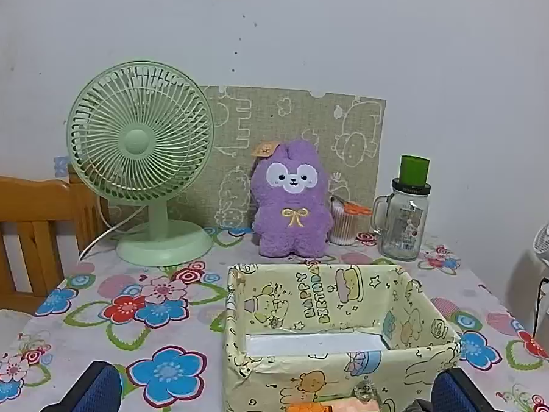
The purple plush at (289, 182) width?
13cm

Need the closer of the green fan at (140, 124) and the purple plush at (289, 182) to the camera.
The green fan

